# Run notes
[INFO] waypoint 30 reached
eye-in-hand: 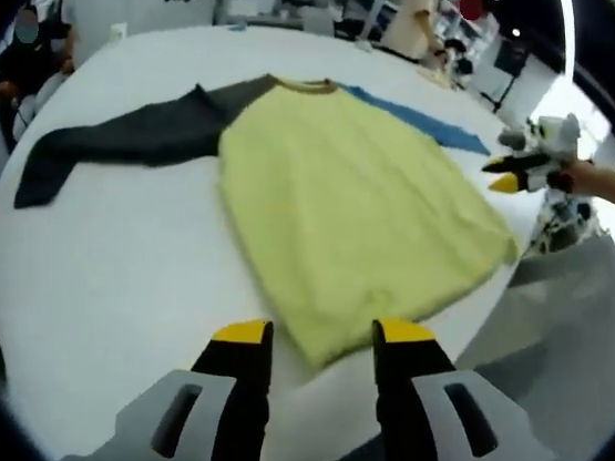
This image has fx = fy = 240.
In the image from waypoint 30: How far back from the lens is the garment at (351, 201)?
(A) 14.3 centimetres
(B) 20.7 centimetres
B
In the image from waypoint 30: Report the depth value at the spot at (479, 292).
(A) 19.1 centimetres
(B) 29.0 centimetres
A
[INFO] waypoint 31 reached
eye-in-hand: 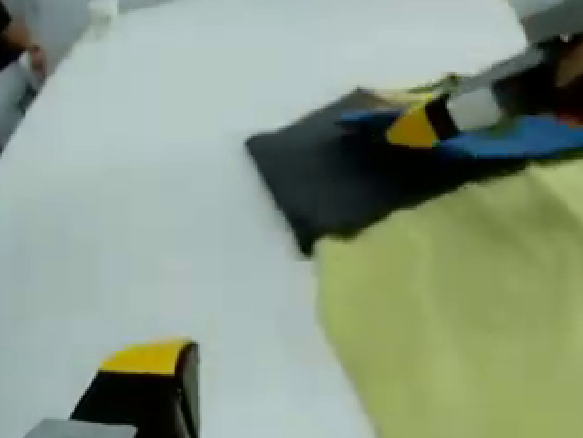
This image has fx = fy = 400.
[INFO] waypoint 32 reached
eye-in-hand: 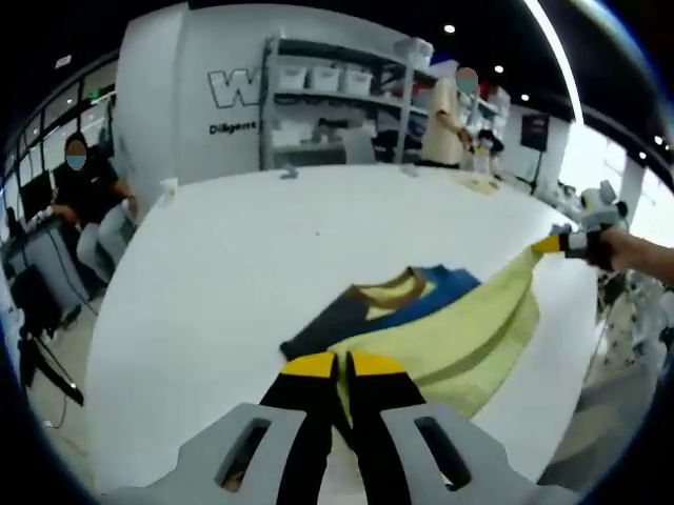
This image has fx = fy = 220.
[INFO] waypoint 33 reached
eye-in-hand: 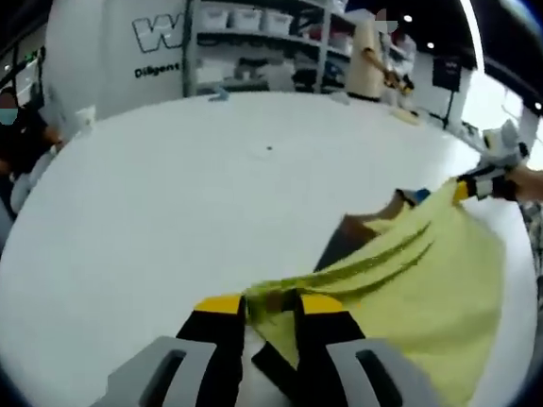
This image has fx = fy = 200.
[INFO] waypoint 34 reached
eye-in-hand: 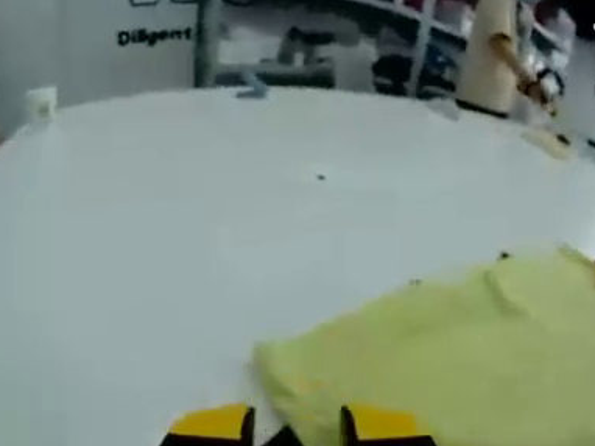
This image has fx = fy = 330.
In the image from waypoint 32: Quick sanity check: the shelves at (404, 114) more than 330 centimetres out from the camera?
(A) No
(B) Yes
A
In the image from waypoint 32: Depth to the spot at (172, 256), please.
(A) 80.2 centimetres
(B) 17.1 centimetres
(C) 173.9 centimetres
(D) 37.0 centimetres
D
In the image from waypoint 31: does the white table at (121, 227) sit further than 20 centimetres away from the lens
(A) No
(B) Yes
B
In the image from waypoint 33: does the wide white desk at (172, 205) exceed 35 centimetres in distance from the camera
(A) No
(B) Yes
A
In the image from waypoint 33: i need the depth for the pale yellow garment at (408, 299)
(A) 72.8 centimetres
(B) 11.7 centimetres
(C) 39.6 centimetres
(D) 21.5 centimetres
B
